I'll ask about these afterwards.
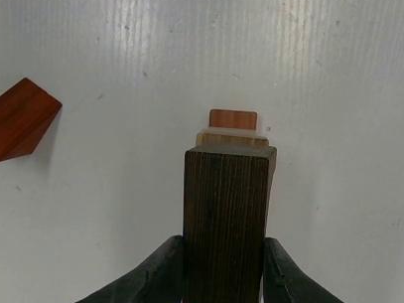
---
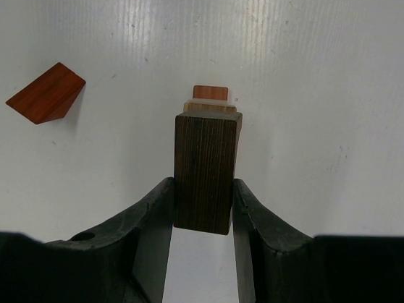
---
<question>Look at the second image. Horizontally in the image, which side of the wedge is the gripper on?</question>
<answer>right</answer>
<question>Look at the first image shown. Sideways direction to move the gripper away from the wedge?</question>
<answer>right</answer>
